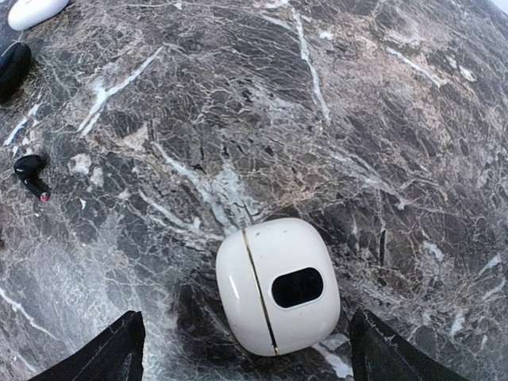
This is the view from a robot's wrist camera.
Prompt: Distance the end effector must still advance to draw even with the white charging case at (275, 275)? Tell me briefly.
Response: 0.9 centimetres or so.

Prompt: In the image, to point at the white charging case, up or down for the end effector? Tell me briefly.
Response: Go up.

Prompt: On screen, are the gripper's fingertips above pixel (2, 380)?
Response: Yes.

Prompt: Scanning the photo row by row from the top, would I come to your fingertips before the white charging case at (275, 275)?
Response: No.

